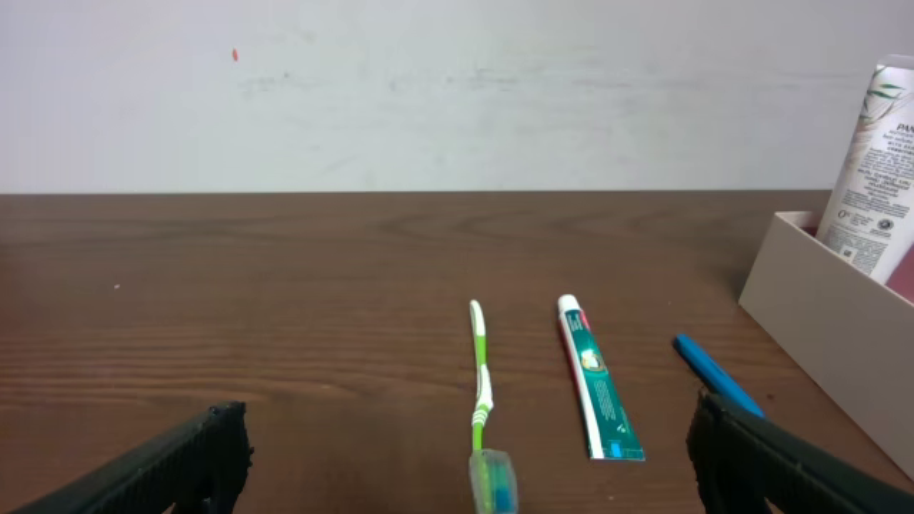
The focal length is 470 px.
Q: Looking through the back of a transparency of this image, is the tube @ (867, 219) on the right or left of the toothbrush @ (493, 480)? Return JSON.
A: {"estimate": "left"}
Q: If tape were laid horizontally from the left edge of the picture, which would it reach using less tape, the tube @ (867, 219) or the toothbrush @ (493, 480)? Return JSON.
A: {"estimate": "the toothbrush"}
